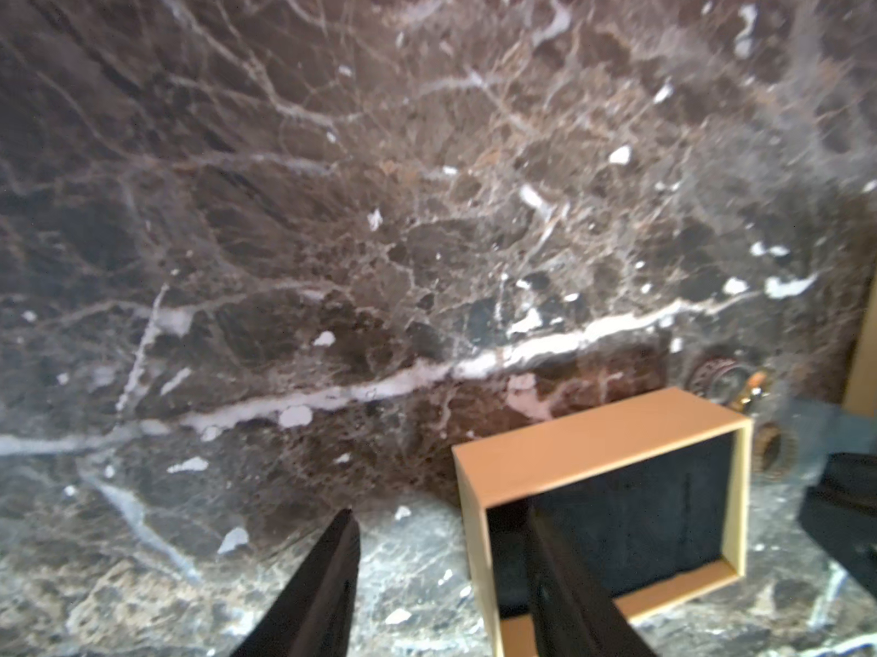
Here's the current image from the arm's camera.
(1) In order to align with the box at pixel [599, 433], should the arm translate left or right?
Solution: right
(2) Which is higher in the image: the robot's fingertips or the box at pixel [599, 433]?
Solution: the box at pixel [599, 433]
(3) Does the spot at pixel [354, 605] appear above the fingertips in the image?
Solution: no
